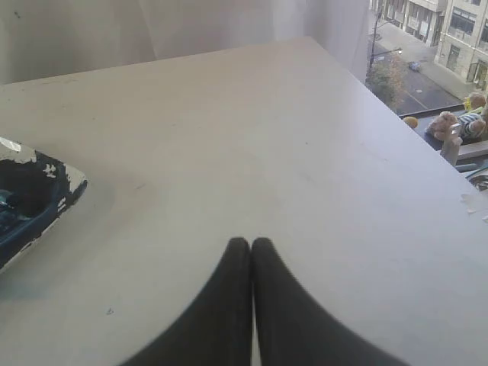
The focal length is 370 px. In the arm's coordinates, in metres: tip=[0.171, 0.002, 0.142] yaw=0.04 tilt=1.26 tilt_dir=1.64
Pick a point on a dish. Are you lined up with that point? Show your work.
Dish: pixel (46, 190)
Where the gripper would land, going straight down: below the image
Error right in the image ≈ -0.214 m
Error up in the image ≈ 0.220 m
Image right, in the arm's axes = (cos(yaw), sin(yaw)) = (cos(0.04), sin(0.04)) = (0.999, 0.040)
Image up, in the arm's axes = (-sin(yaw), cos(yaw)) = (-0.040, 0.999)
Move = error right × image right + error up × image up = -0.214 × (0.999, 0.040) + 0.220 × (-0.040, 0.999) = (-0.223, 0.211) m
Target = tip + move = (0.171, 0.002) + (-0.223, 0.211) = (-0.052, 0.213) m
Distance to move = √((-0.223)² + 0.211²) = 0.307 m
Lined up (within 0.02 m)? 0.307 ≥ 0.02, so no
